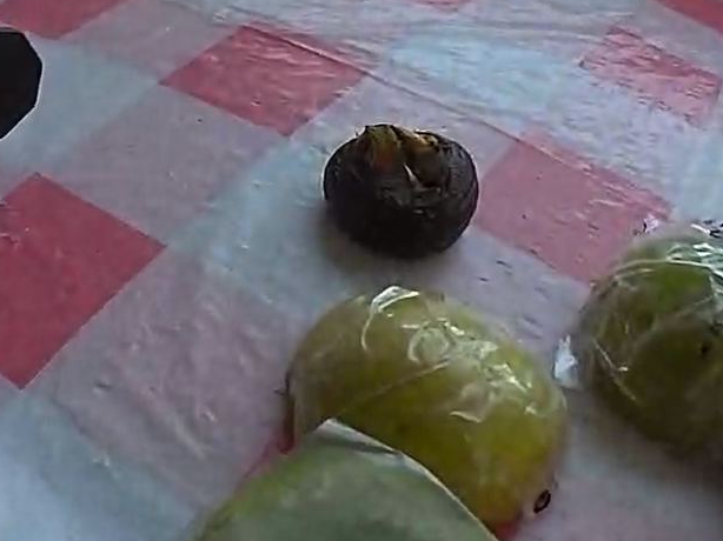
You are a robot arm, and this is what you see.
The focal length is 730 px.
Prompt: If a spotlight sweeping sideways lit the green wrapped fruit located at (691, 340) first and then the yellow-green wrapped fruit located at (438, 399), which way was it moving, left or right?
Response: left

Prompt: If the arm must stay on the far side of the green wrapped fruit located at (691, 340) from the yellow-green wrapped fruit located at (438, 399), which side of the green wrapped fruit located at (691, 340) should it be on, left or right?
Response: right

